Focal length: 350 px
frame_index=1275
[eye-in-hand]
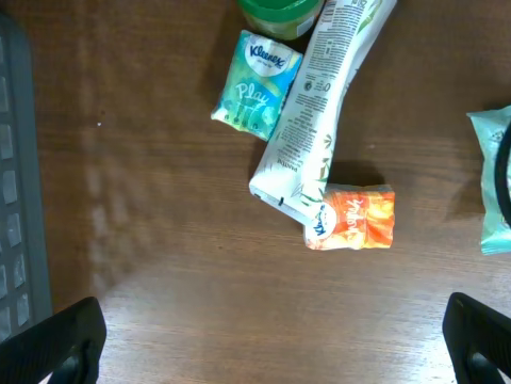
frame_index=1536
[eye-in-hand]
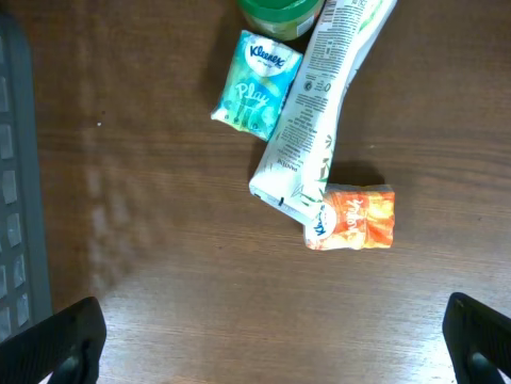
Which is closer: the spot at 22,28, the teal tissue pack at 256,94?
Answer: the teal tissue pack at 256,94
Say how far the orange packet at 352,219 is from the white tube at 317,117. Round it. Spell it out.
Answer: nine centimetres
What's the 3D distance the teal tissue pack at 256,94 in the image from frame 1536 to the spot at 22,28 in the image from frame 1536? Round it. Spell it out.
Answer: twenty-three centimetres
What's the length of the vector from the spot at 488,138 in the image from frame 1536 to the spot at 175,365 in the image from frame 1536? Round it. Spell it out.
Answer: thirty-seven centimetres
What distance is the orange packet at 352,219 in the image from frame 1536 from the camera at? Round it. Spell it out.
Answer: twenty-nine centimetres
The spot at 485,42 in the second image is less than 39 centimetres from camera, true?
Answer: yes
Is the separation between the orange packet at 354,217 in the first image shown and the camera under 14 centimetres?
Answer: no
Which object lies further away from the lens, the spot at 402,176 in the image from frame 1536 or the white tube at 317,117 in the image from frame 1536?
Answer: the spot at 402,176 in the image from frame 1536
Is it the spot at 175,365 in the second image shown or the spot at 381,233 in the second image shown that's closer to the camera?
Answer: the spot at 381,233 in the second image shown
